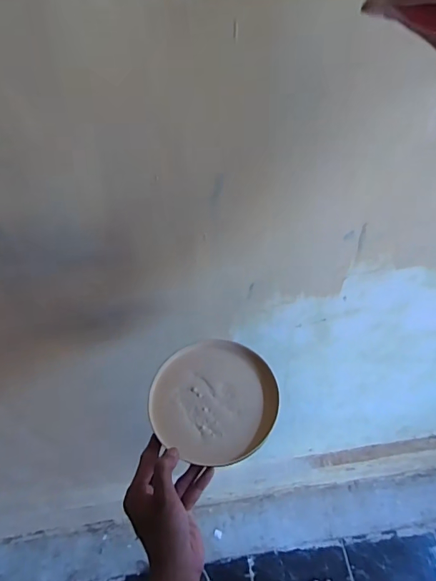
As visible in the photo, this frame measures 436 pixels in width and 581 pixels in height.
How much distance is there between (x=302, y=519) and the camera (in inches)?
54.06

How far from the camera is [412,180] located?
53.7 cm

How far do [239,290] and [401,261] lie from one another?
0.244 metres

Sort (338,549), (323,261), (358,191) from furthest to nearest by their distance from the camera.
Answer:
(338,549) > (323,261) > (358,191)

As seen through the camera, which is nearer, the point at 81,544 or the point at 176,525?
the point at 176,525

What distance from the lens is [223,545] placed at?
4.406 feet

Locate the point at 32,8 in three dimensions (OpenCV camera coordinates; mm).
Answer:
(-144, -220, 341)

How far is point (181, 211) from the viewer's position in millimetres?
513

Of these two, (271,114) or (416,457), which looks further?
(416,457)

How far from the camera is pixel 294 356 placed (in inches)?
32.82

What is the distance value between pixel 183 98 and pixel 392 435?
1.205 m

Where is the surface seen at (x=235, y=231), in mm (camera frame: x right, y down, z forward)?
(22, -74, 547)

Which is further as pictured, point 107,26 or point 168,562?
point 168,562

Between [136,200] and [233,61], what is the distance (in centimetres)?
18.2

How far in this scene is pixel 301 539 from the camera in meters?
1.335

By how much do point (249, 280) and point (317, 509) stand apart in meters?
1.074

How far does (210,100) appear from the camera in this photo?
1.370 feet

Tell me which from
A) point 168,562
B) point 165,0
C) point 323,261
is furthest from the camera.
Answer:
point 323,261

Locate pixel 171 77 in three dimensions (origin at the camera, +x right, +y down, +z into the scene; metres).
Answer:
(-0.042, -0.193, 0.396)

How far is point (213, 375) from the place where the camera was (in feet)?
1.741

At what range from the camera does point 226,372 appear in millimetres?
529

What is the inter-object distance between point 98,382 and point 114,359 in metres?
0.068

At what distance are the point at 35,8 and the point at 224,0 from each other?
0.149 m
